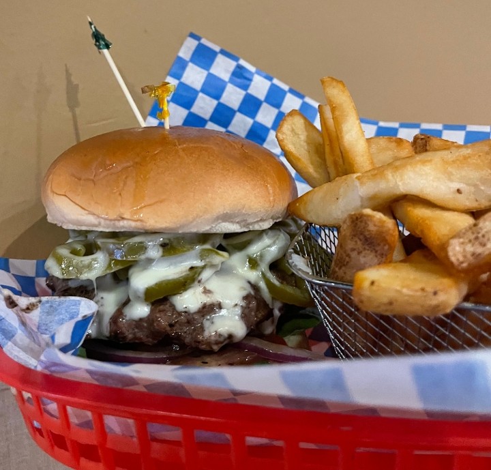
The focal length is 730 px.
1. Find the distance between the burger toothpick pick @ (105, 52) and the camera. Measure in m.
0.356 metres
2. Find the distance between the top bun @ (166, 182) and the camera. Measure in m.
0.304 metres
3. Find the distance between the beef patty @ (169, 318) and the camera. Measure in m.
0.307 metres
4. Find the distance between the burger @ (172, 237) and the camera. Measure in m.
0.314 metres
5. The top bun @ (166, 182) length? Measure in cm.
10.7 centimetres
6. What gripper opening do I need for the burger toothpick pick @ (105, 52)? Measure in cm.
0.2 centimetres
